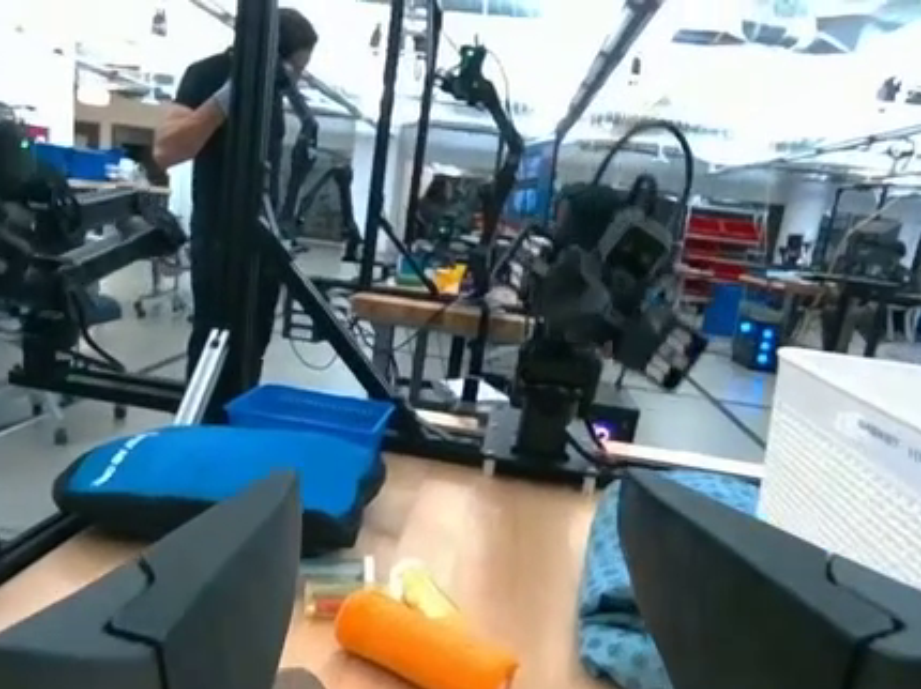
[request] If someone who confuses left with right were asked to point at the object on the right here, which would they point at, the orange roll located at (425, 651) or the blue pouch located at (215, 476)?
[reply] the blue pouch
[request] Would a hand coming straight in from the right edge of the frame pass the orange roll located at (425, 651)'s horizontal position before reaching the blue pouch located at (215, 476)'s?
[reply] yes
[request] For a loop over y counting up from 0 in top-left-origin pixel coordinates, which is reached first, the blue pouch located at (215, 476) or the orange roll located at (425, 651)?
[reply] the blue pouch
